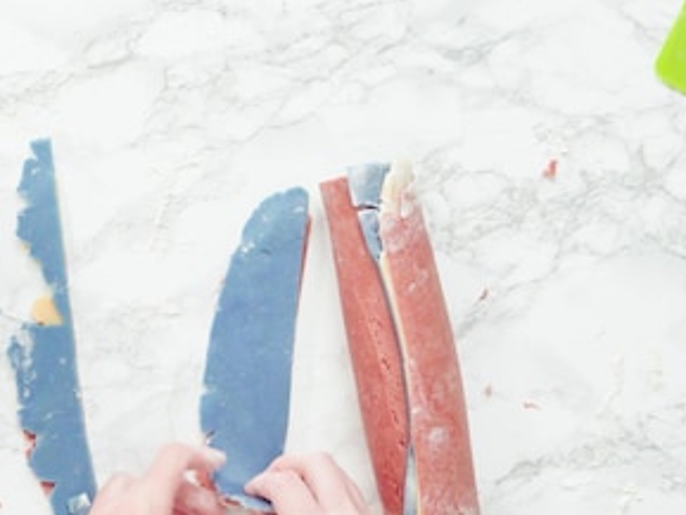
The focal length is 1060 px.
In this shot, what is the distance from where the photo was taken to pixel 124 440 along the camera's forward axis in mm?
848

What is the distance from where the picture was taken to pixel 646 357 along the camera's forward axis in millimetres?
872

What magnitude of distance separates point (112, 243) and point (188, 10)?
0.64 feet

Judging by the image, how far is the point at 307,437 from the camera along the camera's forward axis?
0.85 meters

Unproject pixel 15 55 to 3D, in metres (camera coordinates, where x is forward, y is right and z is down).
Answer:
(0.82, -0.26, -0.16)

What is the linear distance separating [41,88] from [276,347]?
10.9 inches

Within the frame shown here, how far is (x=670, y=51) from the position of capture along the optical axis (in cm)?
86

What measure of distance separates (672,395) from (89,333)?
0.47 metres

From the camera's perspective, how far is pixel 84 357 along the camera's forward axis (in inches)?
33.2

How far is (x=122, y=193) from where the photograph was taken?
0.84m

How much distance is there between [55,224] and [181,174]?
4.3 inches

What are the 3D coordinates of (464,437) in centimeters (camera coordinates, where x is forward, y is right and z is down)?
(81, 9, 13)

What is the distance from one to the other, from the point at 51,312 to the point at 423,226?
0.99ft

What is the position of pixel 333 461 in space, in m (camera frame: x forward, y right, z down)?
(0.83, -0.01, 0.16)

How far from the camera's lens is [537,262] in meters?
0.86

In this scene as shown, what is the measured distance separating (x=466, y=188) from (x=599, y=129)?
0.11 m

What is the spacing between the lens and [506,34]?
2.80ft

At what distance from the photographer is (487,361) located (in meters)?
0.86
